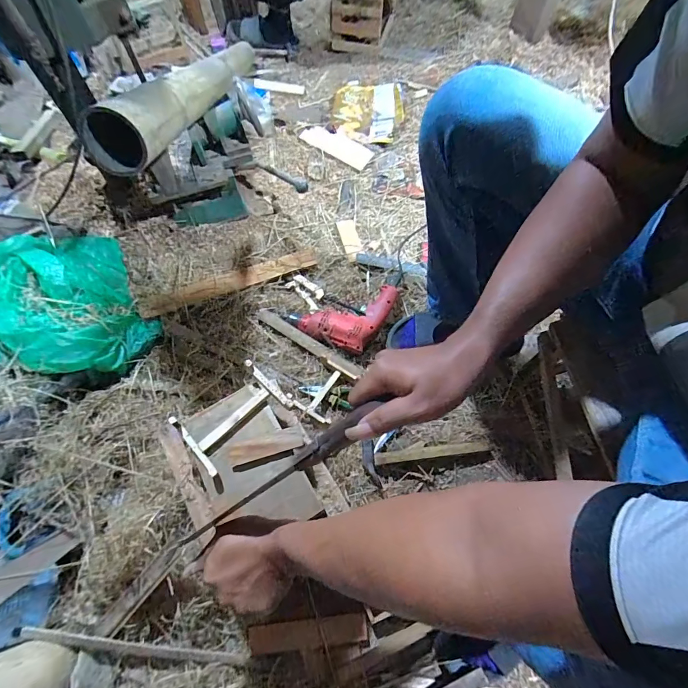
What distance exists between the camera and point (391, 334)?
33.06 inches

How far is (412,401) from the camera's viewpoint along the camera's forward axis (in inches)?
12.86

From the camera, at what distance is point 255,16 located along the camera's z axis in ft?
4.729

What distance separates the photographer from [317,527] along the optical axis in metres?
0.378

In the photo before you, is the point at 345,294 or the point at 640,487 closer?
the point at 640,487

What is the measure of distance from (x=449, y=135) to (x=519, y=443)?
1.864ft

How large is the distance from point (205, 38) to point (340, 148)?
86.3 centimetres

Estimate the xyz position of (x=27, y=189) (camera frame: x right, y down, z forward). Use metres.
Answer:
(-0.843, -0.412, 1.002)

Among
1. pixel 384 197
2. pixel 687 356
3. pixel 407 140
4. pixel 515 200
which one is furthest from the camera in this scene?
pixel 407 140

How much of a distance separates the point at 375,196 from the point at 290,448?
79.7 centimetres

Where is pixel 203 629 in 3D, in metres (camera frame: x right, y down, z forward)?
(-0.215, 0.438, 0.576)

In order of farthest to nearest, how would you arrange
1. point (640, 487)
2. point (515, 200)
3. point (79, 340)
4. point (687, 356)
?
point (79, 340) → point (515, 200) → point (687, 356) → point (640, 487)

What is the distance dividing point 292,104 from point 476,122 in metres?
1.042

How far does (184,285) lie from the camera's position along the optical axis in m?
0.838

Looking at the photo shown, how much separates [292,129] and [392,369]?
109.5cm

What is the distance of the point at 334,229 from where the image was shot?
98.8 centimetres

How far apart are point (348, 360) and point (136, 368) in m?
0.418

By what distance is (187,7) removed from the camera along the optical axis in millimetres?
1548

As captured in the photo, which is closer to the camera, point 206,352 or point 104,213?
point 206,352

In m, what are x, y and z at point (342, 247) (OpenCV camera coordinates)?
(-0.004, -0.245, 0.955)

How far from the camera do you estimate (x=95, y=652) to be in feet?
1.817

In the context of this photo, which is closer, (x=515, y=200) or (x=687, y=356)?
(x=687, y=356)

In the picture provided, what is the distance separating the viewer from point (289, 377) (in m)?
0.781
